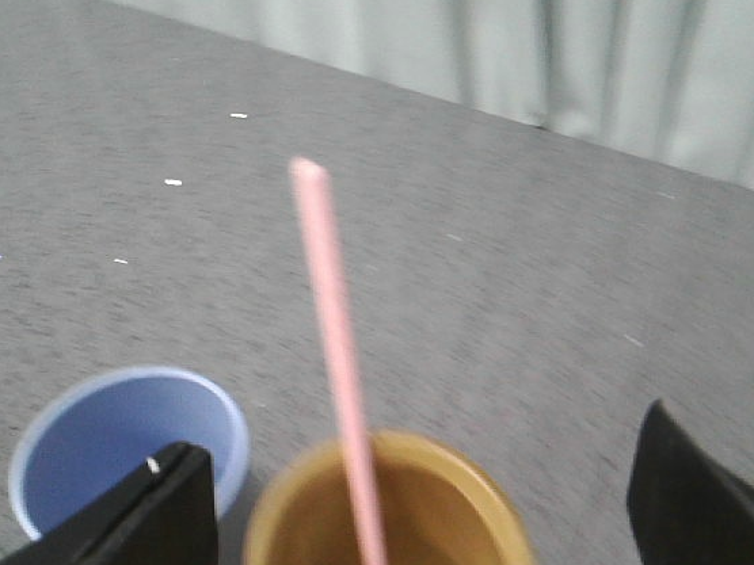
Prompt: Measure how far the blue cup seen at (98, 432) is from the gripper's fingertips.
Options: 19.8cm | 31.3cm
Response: 19.8cm

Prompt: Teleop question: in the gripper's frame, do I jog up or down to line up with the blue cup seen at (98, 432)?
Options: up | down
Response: down

